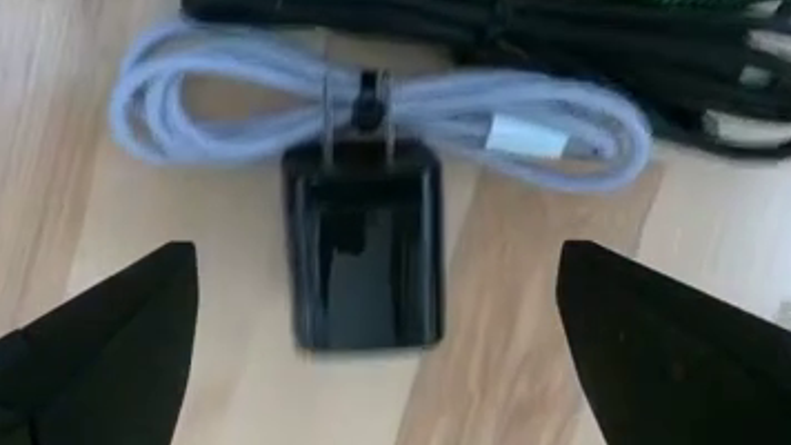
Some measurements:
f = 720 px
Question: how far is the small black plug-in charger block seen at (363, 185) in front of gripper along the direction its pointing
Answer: Still 33 mm.

